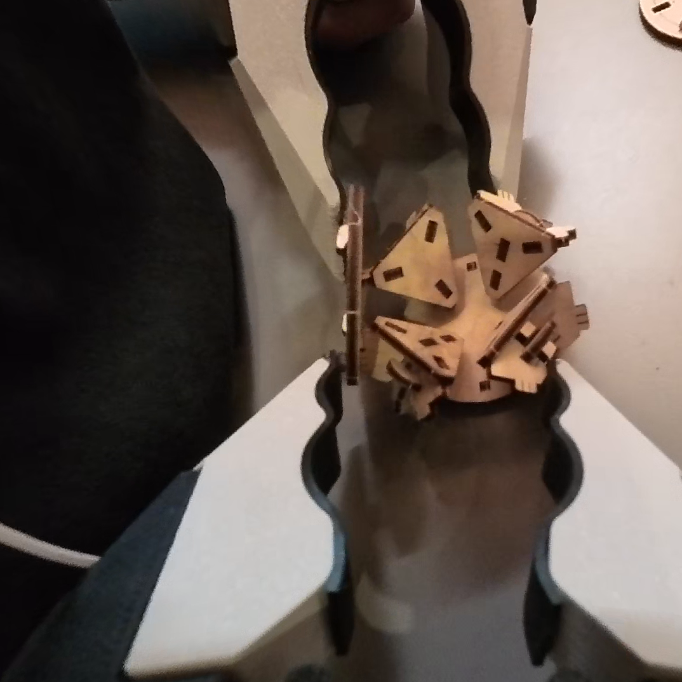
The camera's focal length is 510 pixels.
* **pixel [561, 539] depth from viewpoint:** 7.0 cm
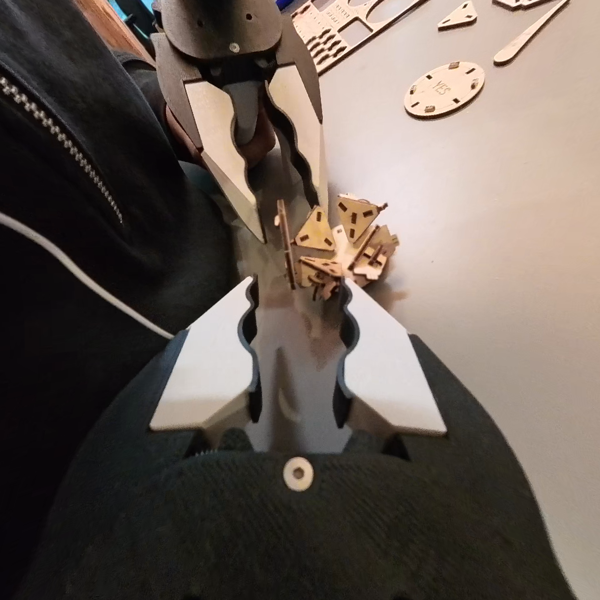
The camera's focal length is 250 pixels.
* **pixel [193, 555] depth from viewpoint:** 4.0 cm
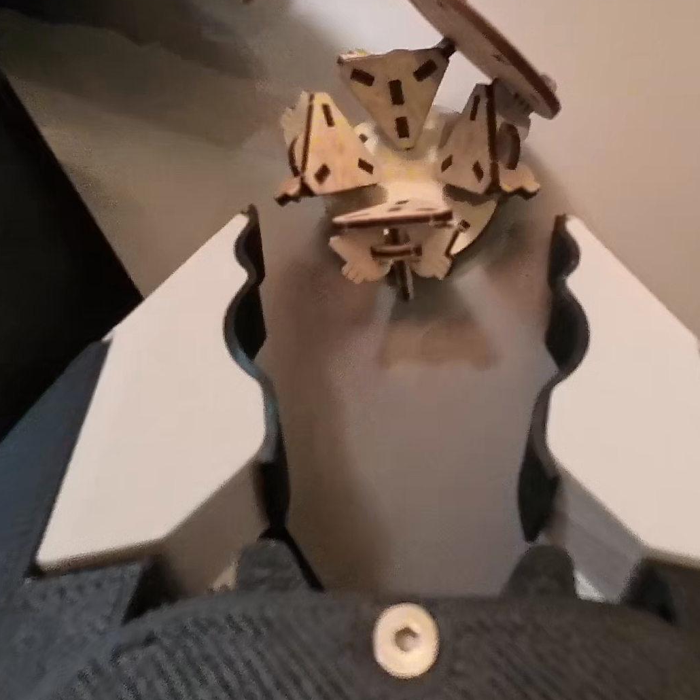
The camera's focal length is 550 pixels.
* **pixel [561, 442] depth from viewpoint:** 7.3 cm
